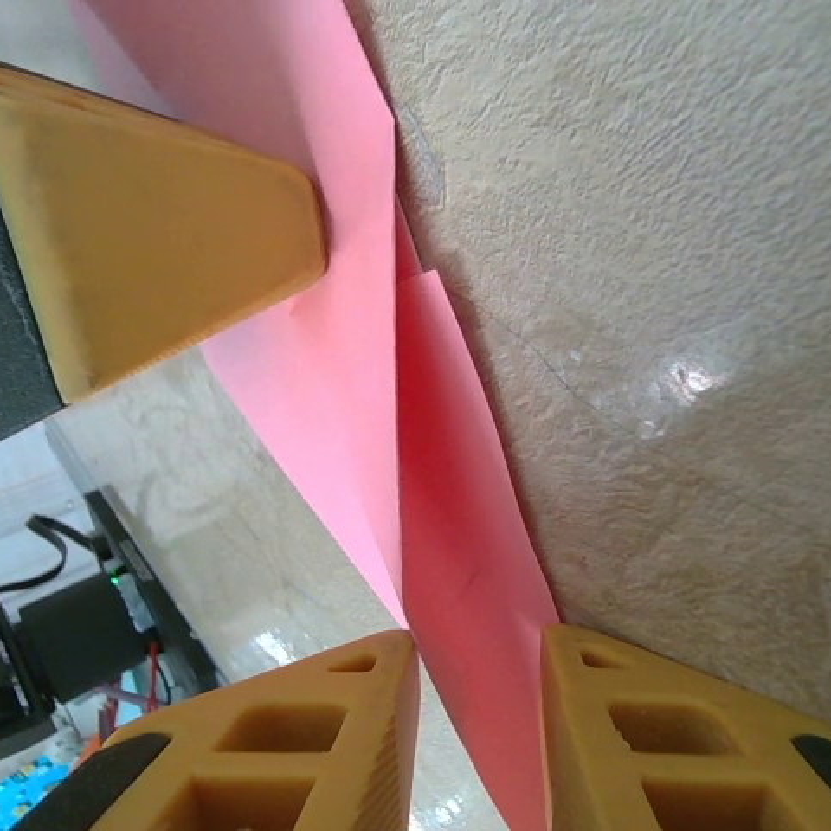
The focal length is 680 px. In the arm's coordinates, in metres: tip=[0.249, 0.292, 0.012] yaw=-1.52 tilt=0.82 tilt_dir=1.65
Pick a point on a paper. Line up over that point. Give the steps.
Paper: pixel (450, 468)
Going straight down, the gripper lands at: (514, 635)
Offset right in the picture ≈ -0.013 m
Offset up in the picture ≈ 0.023 m
Picture right, in the arm's axes = (cos(yaw), sin(yaw)) = (cos(-1.52), sin(-1.52)) = (0.051, -0.999)
Picture up, in the arm's axes = (-sin(yaw), cos(yaw)) = (0.999, 0.051)
Move = offset right * picture right + offset up * picture up = -0.013 * (0.051, -0.999) + 0.023 * (0.999, 0.051) = (0.022, 0.014) m
Goal = tip + move = (0.249, 0.292) + (0.022, 0.014) = (0.271, 0.306) m
Distance to move = sqrt(0.022^2 + 0.014^2) = 0.026 m
Already lined up (within 0.02 m)? 0.026 >= 0.02, so no
